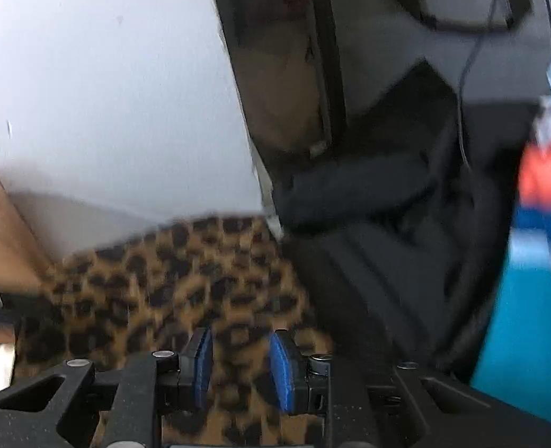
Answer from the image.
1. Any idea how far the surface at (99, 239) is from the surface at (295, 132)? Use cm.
Looks like 36.6 cm.
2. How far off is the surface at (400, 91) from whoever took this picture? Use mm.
Around 406 mm.
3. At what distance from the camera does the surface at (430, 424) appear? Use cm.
I'd estimate 6.0 cm.
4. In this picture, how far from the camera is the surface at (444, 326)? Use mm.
Somewhere near 201 mm.
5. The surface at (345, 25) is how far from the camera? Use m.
About 0.437 m from the camera.
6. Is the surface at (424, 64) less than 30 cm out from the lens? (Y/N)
N
